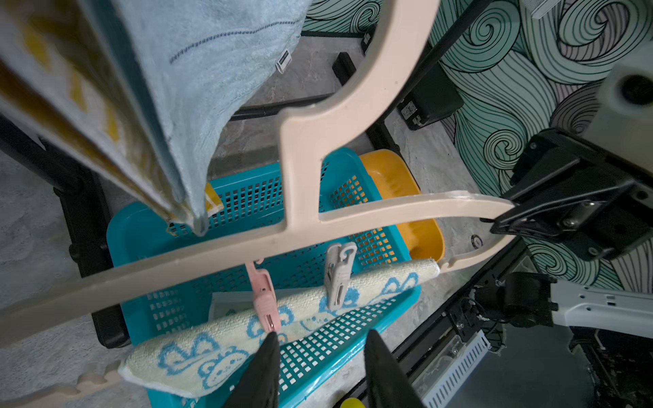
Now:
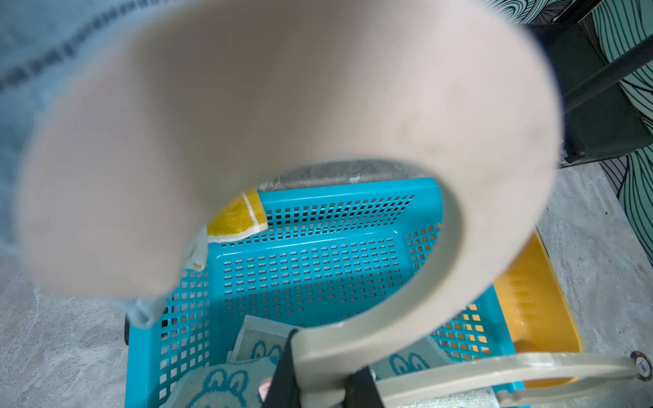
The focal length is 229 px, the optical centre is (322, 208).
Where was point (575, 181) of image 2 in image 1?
[429, 136]
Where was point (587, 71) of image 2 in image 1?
[423, 58]
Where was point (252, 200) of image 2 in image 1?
[205, 188]
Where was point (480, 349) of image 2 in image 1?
[390, 258]
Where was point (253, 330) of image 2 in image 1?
[222, 302]
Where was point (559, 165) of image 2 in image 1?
[418, 127]
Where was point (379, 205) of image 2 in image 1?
hidden
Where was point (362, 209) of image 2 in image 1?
hidden
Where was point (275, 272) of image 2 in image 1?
hidden
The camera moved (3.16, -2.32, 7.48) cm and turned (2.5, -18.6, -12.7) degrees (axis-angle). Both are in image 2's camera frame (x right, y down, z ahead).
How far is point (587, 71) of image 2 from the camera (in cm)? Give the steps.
Match in image 1: (423, 58)
Lens distortion: small, but non-square pixels can throw off triangulation
Estimated depth ≈ 47.7 cm
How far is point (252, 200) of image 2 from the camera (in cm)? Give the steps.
Match in image 1: (205, 188)
Lens distortion: small
With the camera's turn undone = (205, 188) rotated by (-2.5, 18.6, 12.7) degrees = (293, 185)
Shift in x = 293 - 252 = 41 px
Pixels from centre = 293 - 322 = -29 px
Depth = (focal length * move right - pixels from centre * move ahead) / shift = (229 * 3.16 - (-29) * 7.48) / 41 = (723.64 - (-216.92)) / 41 = 940.56 / 41 = 22.9 cm
